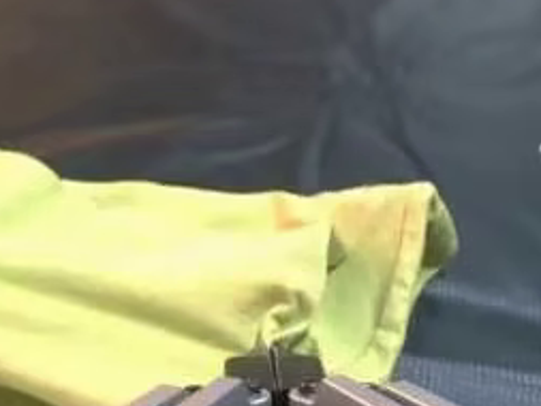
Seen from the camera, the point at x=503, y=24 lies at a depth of 42.6 cm.
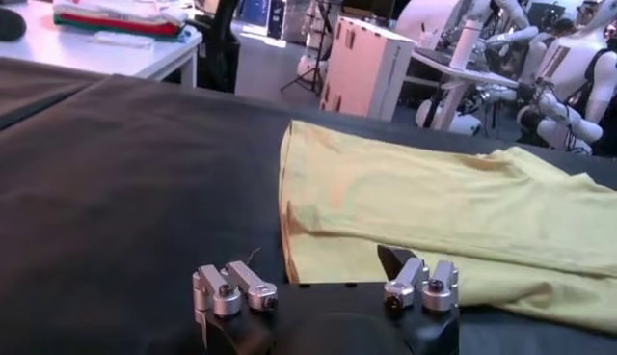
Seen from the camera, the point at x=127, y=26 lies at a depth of 78.3 cm.
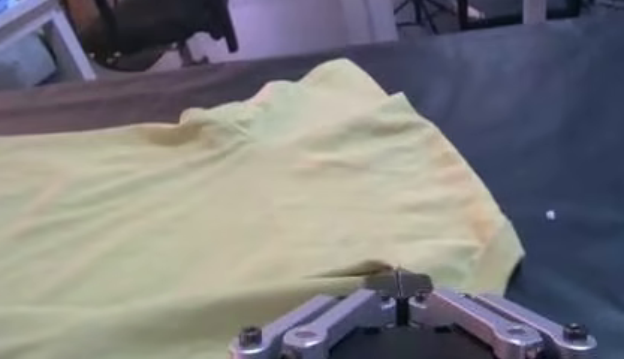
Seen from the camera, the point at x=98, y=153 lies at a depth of 47.3 cm.
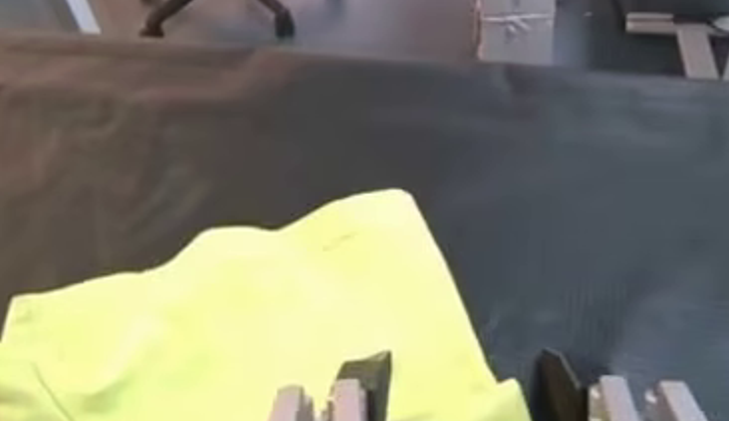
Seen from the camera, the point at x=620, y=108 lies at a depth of 31.0 cm.
